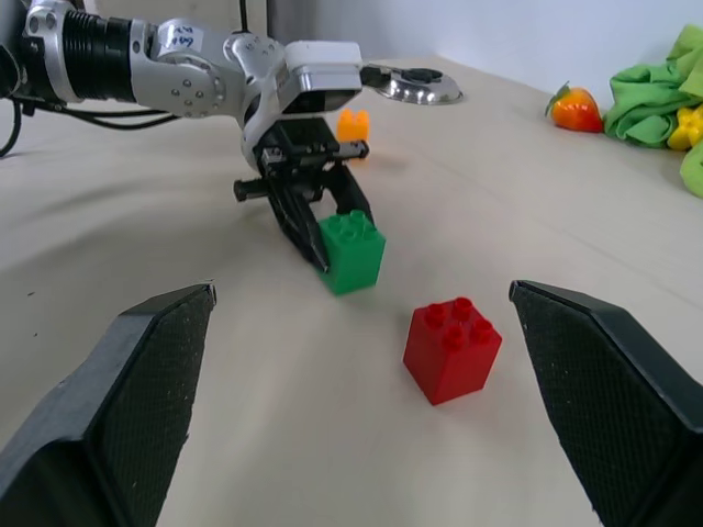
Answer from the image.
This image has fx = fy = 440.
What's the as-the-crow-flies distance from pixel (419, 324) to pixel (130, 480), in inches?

Around 6.4 inches, point to point.

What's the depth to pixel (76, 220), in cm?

Around 33.1 centimeters.

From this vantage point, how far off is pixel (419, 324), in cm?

Depth: 21.0 centimeters.

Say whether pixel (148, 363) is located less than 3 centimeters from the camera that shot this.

No

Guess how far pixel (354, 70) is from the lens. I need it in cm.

24.5 centimeters.

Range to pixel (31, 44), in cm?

Approximately 26.2 centimeters.

